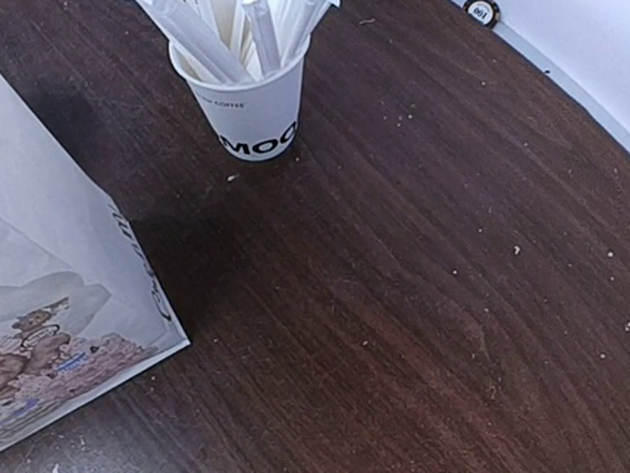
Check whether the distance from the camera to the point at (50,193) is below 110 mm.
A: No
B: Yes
A
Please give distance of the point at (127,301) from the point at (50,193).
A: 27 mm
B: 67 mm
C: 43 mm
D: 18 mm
B
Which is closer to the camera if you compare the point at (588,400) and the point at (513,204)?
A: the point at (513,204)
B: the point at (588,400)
B
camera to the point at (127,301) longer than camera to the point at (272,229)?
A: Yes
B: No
B
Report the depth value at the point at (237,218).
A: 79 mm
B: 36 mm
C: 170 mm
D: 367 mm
D
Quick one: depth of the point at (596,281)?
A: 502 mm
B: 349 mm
B
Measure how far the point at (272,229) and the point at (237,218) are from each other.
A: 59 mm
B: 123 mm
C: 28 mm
C
